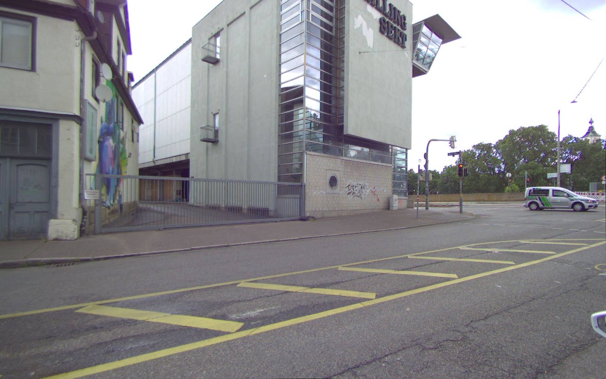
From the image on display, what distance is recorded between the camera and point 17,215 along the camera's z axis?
8.46 meters

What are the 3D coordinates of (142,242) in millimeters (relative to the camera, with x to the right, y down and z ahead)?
(-4471, 1349, 8547)

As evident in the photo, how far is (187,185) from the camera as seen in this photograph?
23.8 m

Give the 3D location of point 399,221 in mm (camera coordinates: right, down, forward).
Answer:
(4738, 1443, 15665)

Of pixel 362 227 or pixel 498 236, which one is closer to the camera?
pixel 498 236

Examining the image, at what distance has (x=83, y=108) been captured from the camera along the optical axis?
645 inches

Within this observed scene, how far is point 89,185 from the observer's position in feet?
58.3

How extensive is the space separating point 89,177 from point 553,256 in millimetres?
21021

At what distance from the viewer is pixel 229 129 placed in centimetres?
2024

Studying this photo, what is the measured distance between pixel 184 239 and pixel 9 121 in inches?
215

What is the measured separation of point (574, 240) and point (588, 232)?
2.52 metres

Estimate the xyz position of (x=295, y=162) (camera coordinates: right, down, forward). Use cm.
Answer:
(-54, -161, 1769)

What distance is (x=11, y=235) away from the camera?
26.9 feet

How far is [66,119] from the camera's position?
13.0 meters

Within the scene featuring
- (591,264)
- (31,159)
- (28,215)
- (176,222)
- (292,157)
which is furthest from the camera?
(292,157)

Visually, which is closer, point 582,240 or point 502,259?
point 502,259

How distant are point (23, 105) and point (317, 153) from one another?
43.9 feet

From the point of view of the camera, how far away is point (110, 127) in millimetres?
40578

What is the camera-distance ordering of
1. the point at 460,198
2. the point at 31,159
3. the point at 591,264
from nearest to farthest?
the point at 591,264 < the point at 31,159 < the point at 460,198

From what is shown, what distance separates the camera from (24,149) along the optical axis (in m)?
8.92

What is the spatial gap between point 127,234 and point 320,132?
41.6 ft

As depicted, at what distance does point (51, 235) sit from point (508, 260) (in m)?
11.8

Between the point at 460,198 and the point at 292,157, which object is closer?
the point at 292,157
